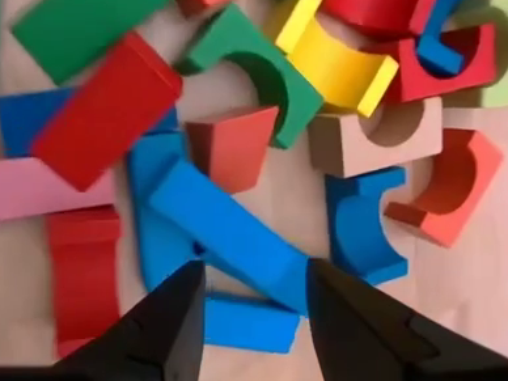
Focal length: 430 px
**Question:** Please say which is closer to the gripper's fingertips: the blue bar block at pixel (x=250, y=324) or the red arch block at pixel (x=468, y=163).
**Answer:** blue bar block

**Question:** If only the gripper can move, must it move right to line up with the yellow block at pixel (x=348, y=73)? Answer yes or no.
**Answer:** Yes

